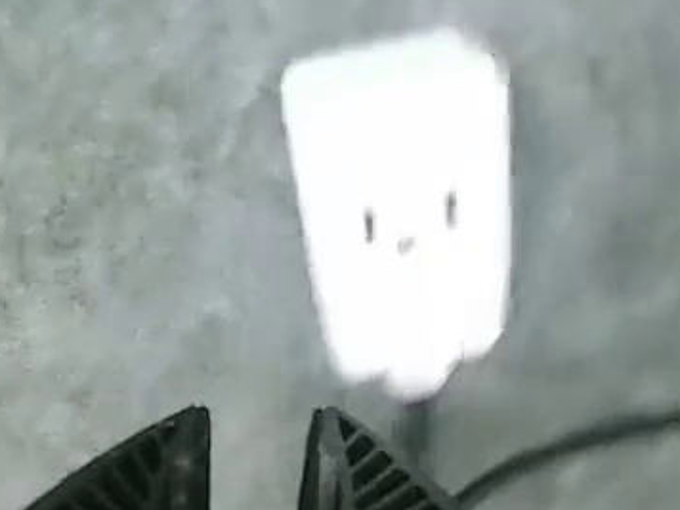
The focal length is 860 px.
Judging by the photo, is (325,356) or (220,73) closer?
(220,73)

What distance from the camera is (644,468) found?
18.0cm

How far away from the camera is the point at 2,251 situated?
0.146m

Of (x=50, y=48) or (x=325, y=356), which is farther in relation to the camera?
(x=325, y=356)

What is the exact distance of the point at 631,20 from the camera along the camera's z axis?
0.147 metres

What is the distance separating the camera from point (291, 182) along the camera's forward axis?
0.148 metres

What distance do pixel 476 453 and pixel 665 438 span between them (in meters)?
0.038

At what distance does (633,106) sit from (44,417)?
11.9 centimetres

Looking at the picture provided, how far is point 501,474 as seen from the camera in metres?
0.176

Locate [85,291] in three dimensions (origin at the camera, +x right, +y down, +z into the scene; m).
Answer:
(-0.045, 0.006, 0.150)

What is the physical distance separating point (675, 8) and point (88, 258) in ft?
0.347

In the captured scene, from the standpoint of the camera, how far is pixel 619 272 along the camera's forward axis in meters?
0.163

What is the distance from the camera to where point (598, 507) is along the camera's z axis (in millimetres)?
182

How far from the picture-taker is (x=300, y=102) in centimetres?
14.2

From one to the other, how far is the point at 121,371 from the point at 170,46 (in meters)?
0.059

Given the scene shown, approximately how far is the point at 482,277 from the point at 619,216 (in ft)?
0.086

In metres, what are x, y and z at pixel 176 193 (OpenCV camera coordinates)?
(-0.028, -0.010, 0.146)

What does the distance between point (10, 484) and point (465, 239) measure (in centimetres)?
9.8

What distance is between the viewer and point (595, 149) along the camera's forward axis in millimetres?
154

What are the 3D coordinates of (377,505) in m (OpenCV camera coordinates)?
(0.005, 0.031, 0.108)
